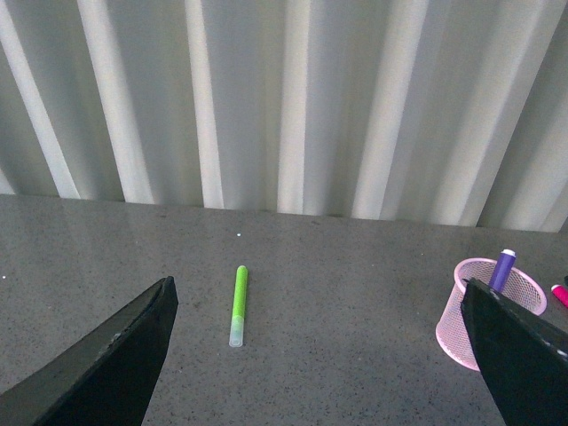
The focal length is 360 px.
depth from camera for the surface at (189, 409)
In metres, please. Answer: 0.347 metres
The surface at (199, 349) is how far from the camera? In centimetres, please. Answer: 40.9 centimetres
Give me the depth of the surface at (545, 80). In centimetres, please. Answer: 56.5 centimetres
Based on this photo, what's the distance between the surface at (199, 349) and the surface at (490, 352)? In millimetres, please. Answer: 373 millimetres
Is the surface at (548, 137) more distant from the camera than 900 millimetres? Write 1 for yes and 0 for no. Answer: 0
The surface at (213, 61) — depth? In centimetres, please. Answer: 52.8 centimetres
